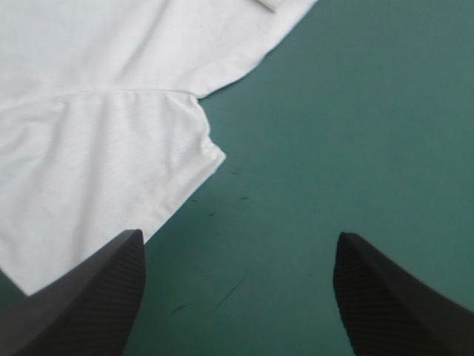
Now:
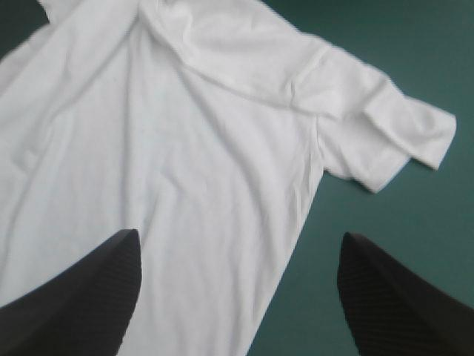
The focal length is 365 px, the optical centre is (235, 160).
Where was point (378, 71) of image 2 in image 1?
out of view
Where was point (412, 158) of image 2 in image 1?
out of view
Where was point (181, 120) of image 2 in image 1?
out of view
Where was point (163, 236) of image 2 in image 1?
out of view
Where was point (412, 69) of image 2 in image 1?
out of view
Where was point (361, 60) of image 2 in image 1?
out of view
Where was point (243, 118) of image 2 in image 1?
out of view
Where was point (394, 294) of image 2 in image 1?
on the gripper
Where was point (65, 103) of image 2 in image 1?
out of view
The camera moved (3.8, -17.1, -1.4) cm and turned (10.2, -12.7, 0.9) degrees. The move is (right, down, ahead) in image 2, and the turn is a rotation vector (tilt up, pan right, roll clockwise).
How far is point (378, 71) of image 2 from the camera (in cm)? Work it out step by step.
In image 1: out of view, so can't triangulate
Depth by eye ≈ 39.4 cm
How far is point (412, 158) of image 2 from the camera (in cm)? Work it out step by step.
In image 1: out of view, so can't triangulate
Depth by eye ≈ 37.0 cm
